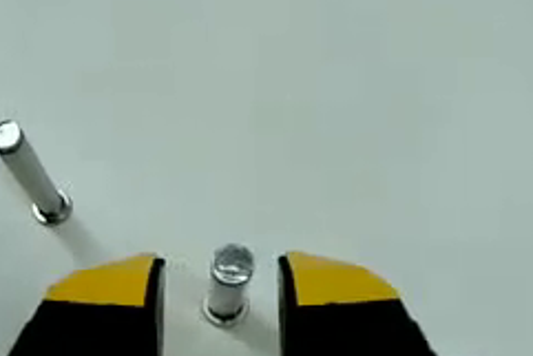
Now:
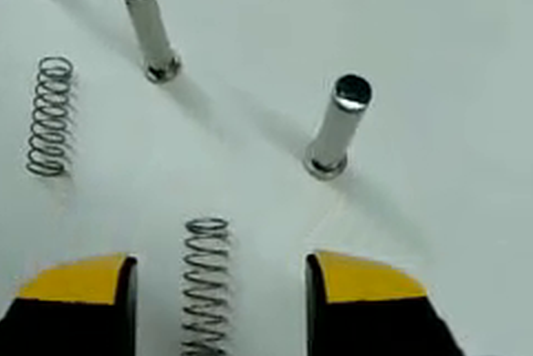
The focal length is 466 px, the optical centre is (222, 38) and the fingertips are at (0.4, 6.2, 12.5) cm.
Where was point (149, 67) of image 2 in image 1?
[39, 209]
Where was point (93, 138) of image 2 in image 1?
out of view
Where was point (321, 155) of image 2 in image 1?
[217, 306]
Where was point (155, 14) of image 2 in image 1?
[35, 163]
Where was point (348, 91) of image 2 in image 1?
[227, 264]
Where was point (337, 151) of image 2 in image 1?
[232, 302]
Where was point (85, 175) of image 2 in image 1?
out of view
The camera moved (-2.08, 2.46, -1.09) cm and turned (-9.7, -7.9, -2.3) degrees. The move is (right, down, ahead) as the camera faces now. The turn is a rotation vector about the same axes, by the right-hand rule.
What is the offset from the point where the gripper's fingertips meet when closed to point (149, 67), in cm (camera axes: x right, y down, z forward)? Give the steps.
Same point in image 1: (39, 209)
Lens distortion: too large to triangulate
Depth ≈ 19.9 cm
Right of the camera = (x - centre x) × depth / focal length = (149 - 222) × 19.9 / 466 = -3.1 cm
Down from the camera = (y - centre y) × depth / focal length = (67 - 38) × 19.9 / 466 = 1.2 cm
Offset = (right, down, depth) - fingertips = (-3.1, 1.2, 19.9) - (0.4, 6.2, 12.5) = (-3.5, -5.0, 7.4) cm
Between the fingers? no
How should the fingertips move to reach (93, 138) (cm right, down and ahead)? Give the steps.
Same point in image 1: out of view, so can't triangulate
Depth ≈ 18.7 cm
Right of the camera ≈ -5.4 cm
Down from the camera ≈ 4.2 cm
Offset = (right, down, depth) - fingertips = (-5.4, 4.2, 18.7) - (0.4, 6.2, 12.5) = (-5.8, -2.0, 6.2) cm
Between the fingers? no
